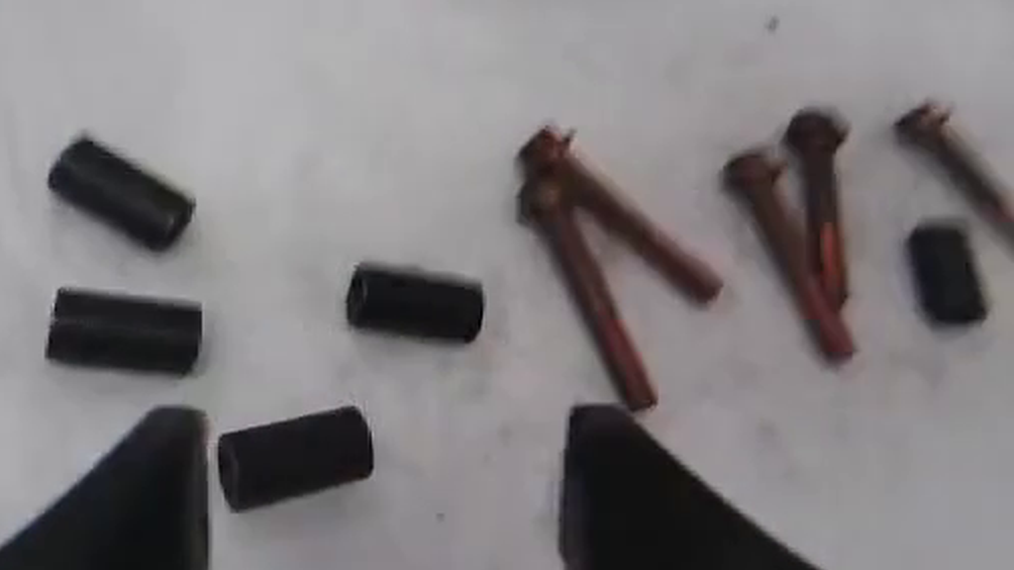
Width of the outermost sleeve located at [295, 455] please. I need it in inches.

Maybe 0.7 in.

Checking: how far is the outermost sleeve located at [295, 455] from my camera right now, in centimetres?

About 22.6 cm from the camera.

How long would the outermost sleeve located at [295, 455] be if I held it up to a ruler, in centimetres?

I make the outermost sleeve located at [295, 455] about 3.5 cm.

